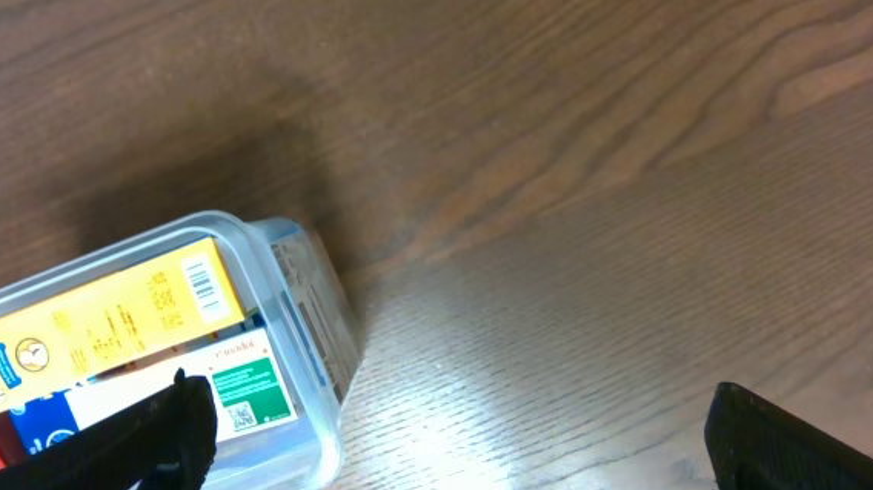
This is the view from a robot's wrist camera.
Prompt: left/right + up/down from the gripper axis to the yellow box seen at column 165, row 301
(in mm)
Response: left: 131 millimetres, down: 46 millimetres

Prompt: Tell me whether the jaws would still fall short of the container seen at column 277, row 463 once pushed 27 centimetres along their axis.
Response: no

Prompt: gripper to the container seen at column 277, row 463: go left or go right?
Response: left

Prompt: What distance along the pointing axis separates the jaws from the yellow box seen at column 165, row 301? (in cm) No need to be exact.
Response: about 11 centimetres

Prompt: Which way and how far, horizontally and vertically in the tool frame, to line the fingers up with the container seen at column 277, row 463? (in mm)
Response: left: 95 millimetres, down: 142 millimetres

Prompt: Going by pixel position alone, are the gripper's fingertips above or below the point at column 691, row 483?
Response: above

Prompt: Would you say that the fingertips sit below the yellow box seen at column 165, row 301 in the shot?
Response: yes

